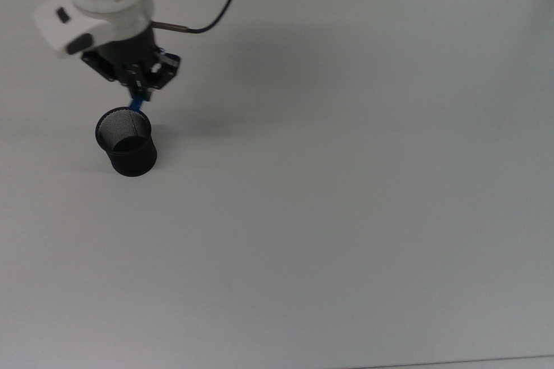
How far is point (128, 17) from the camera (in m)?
0.543
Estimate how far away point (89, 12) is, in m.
0.530
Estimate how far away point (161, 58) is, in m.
0.658
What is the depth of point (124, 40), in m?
0.585
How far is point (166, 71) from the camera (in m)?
0.670
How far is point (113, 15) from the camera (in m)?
0.532
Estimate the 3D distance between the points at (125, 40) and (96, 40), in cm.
3.9
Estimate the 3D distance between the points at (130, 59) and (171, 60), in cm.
6.6
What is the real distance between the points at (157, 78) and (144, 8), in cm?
15.3
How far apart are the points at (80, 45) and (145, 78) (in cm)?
14.1
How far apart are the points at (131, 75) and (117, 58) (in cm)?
10.3
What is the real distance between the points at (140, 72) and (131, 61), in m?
0.050
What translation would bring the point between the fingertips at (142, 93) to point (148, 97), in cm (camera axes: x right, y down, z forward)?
1.2, 0.7, -1.3
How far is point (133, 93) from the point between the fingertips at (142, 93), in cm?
1.9
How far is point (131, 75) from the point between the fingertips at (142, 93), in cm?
4.6
